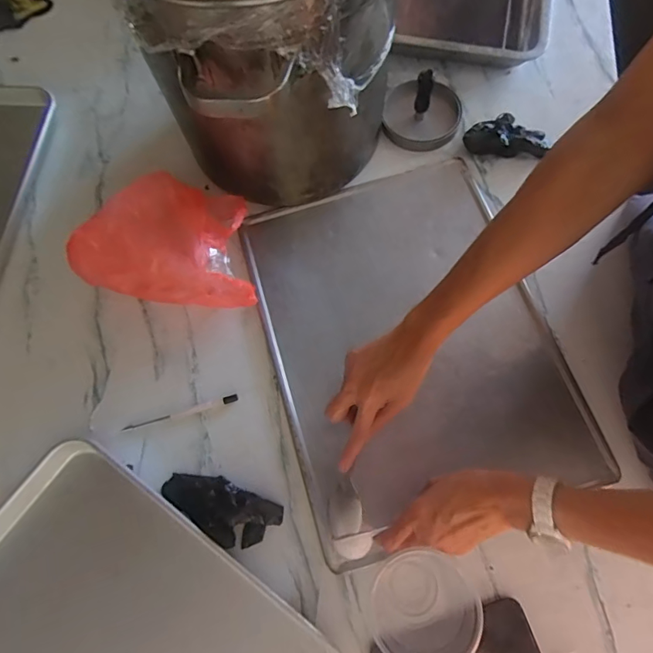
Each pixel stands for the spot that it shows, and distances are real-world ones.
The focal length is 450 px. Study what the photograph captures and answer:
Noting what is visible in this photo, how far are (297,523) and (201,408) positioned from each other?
0.567 feet

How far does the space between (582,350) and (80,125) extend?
79.0 cm

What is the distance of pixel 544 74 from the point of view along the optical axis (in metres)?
0.679

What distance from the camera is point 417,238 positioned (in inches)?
23.77

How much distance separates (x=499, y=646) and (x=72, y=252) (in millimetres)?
630

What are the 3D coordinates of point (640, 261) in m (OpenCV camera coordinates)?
(0.329, -0.068, 0.468)

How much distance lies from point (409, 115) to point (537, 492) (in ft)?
1.766

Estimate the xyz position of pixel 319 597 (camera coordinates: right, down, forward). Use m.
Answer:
(-0.008, 0.283, 0.467)

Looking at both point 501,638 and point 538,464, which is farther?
point 538,464

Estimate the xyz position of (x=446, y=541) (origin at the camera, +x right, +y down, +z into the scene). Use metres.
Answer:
(0.110, 0.197, 0.408)

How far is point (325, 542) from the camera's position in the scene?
0.478m

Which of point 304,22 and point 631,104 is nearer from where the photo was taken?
point 631,104

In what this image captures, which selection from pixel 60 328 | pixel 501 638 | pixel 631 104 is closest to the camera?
pixel 631 104

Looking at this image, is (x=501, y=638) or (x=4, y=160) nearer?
(x=501, y=638)

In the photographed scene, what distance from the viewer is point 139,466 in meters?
0.518

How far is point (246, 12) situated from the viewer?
348 mm

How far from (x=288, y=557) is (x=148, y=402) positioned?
24.4cm

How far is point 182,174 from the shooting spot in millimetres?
691

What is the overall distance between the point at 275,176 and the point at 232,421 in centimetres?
29.8

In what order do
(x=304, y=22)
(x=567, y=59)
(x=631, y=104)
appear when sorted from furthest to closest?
1. (x=567, y=59)
2. (x=304, y=22)
3. (x=631, y=104)

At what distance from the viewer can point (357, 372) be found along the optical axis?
1.477ft

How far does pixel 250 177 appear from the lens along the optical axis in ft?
1.868

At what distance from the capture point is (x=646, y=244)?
1.495ft
